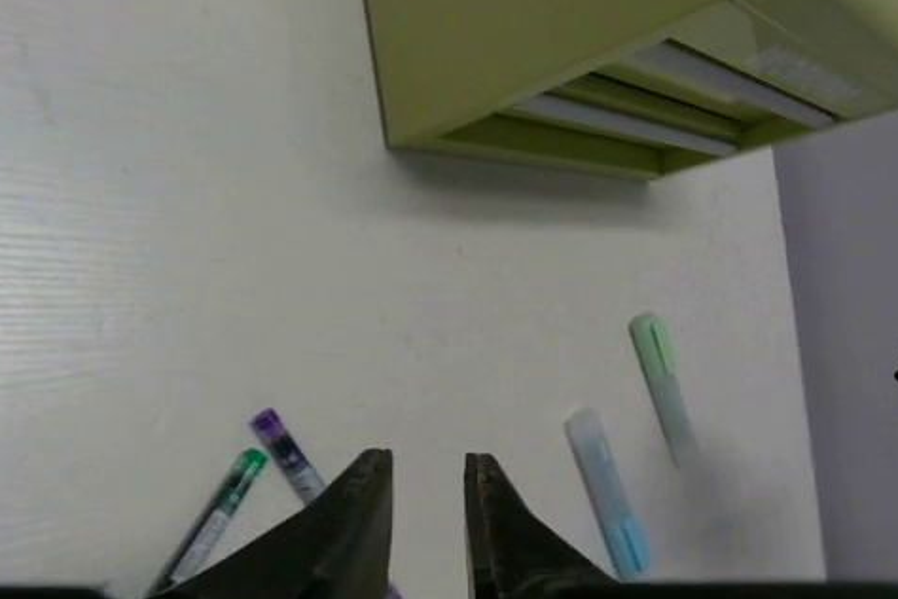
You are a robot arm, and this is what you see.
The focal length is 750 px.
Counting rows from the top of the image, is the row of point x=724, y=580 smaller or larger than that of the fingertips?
Larger
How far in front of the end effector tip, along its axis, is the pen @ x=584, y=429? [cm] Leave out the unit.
19.1
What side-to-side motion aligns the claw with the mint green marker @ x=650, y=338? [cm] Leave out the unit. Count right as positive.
14.3
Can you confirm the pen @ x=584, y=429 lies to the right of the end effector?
Yep
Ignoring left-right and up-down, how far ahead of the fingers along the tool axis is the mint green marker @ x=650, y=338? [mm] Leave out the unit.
278
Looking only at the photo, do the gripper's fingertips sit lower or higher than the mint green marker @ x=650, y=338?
Lower
